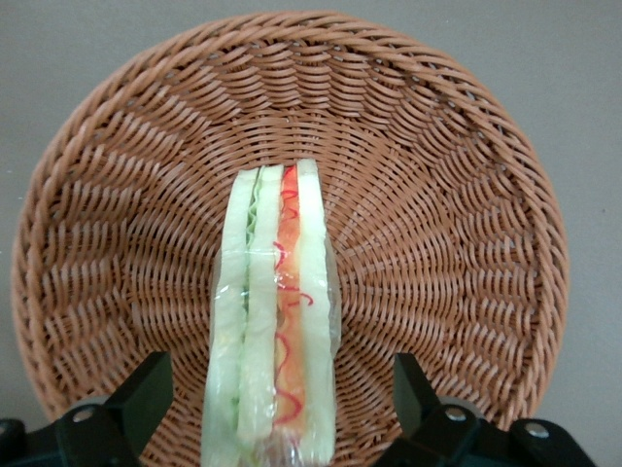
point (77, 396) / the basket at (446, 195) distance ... 9.7 inches.
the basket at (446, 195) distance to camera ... 9.4 inches.
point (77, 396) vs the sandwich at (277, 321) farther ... Point (77, 396).
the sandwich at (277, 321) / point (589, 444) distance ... 11.1 inches.
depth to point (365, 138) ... 9.1 inches.
